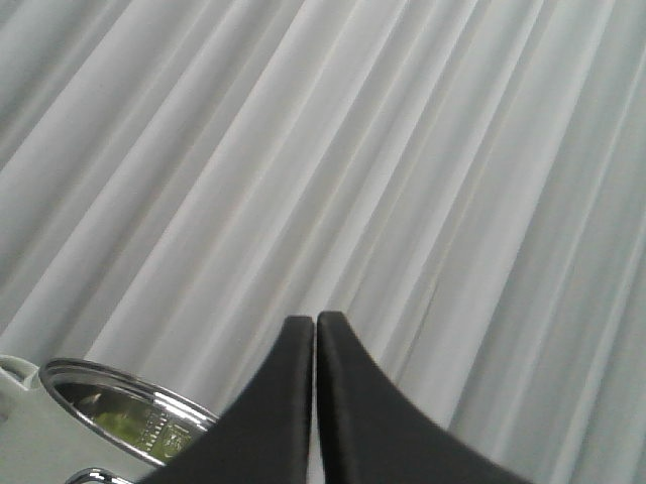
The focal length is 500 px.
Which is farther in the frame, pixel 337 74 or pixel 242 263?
pixel 337 74

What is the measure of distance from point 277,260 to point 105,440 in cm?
51.6

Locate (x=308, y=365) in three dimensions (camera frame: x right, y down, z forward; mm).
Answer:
(-1, 26, 92)

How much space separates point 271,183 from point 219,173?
0.090 metres

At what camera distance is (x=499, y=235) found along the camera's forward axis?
3.028ft

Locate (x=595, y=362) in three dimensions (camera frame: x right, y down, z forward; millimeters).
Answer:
(516, 257, 920)

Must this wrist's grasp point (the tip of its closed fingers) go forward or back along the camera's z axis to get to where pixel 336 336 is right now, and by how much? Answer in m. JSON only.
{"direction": "back", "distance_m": 0.019}

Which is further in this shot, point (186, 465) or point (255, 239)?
point (255, 239)

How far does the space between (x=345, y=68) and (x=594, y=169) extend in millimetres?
522

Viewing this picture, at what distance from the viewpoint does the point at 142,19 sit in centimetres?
84.0

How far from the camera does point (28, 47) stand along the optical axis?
788mm

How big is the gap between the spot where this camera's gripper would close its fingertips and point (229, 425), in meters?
0.050

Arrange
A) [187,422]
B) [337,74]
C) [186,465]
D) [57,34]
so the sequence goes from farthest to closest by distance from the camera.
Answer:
[337,74], [57,34], [187,422], [186,465]

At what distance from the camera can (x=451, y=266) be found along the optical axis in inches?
35.96

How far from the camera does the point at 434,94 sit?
0.937 m

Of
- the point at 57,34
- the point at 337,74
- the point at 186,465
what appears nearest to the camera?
the point at 186,465

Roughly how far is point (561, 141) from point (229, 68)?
0.647 m

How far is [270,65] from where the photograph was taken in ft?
2.877

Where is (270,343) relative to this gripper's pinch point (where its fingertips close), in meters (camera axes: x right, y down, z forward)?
(-0.070, 0.174, 0.717)

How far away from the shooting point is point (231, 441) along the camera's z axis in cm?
6.8

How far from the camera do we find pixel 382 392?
0.267ft

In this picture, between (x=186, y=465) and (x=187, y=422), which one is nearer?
(x=186, y=465)

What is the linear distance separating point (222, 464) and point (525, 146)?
1004 mm

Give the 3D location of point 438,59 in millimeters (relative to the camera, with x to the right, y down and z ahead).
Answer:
(238, -304, 942)

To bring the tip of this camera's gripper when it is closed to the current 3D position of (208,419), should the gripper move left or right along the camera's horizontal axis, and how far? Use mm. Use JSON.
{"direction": "left", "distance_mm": 112}

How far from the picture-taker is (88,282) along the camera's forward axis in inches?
31.11

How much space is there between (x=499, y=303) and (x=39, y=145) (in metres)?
0.819
